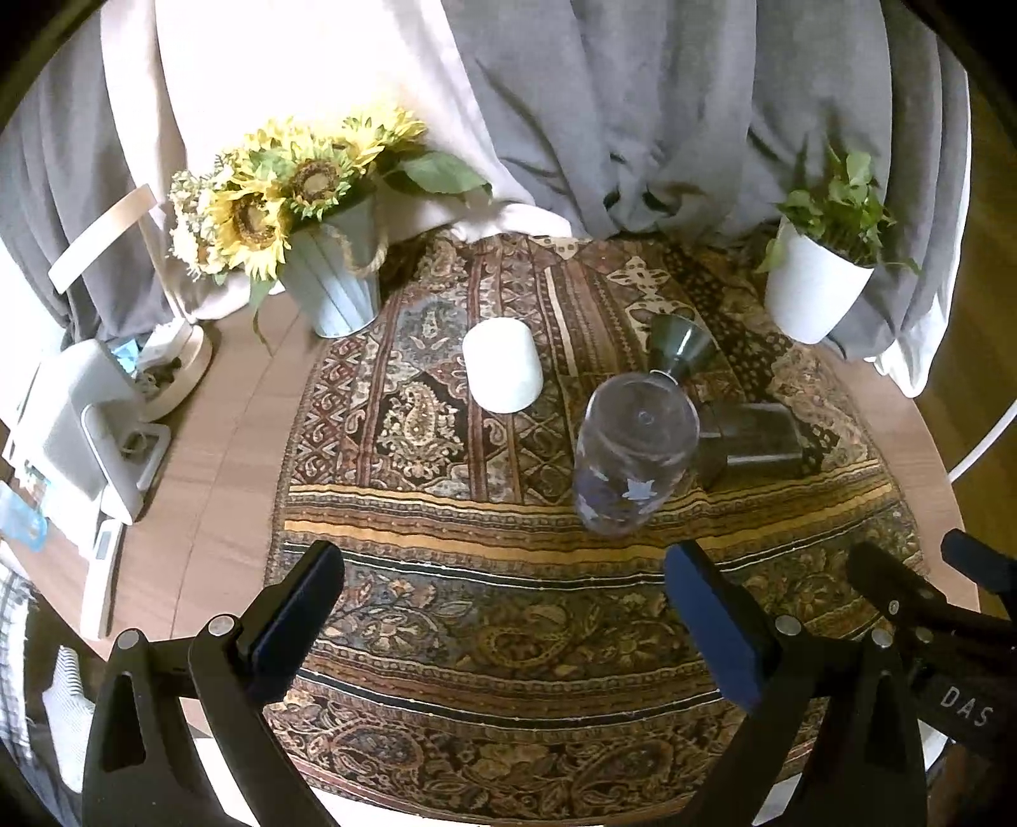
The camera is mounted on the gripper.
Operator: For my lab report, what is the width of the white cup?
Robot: Roughly 6.3 centimetres
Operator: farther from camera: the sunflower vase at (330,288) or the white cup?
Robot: The sunflower vase
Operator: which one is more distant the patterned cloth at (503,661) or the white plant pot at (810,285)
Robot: The white plant pot
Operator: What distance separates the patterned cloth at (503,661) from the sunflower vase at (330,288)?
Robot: Roughly 40.1 centimetres
